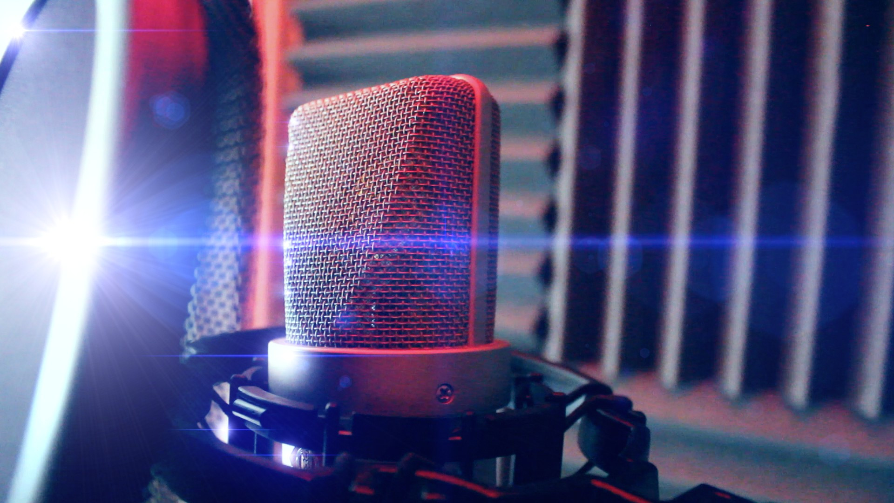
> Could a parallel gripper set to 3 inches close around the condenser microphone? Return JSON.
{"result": true}
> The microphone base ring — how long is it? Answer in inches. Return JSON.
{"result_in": 2.0}
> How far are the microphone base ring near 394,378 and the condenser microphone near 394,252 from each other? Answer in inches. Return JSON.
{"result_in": 1.1}
